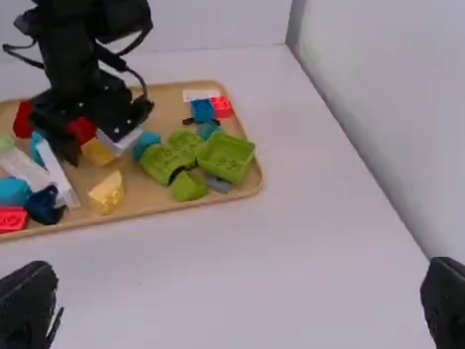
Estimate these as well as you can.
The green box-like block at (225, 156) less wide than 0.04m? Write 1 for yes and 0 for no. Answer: 0
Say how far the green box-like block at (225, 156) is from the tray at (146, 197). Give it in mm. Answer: 120mm
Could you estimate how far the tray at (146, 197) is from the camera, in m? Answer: 0.512m
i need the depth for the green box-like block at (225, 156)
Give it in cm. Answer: 54.0cm
